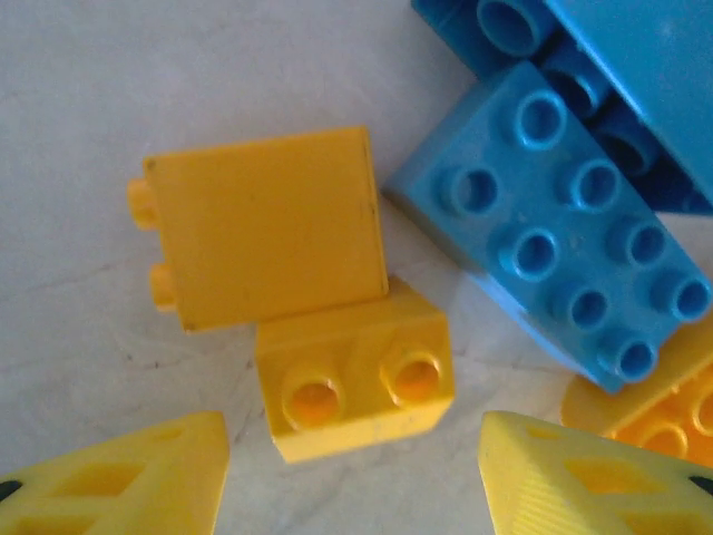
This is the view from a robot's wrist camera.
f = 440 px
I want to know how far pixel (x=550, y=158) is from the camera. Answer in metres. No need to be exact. 0.08 m
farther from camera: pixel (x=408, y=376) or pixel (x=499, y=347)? pixel (x=499, y=347)
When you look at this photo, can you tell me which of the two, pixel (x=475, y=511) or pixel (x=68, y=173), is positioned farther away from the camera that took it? pixel (x=475, y=511)
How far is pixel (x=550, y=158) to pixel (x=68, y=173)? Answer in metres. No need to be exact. 0.09 m
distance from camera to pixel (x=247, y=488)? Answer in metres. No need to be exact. 0.10 m
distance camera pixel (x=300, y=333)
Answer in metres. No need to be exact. 0.07 m
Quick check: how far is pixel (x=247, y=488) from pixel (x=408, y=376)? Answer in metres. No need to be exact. 0.06 m
